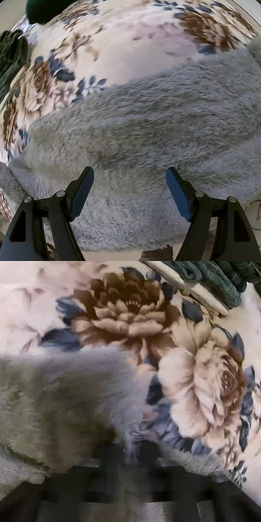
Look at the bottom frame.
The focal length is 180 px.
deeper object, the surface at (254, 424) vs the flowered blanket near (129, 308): surface at (254, 424)
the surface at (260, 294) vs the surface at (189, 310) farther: surface at (260, 294)
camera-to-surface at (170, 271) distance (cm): 23.5
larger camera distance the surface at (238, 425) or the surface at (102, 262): surface at (238, 425)
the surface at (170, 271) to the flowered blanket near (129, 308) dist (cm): 10.6
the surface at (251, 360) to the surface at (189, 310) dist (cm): 17.0
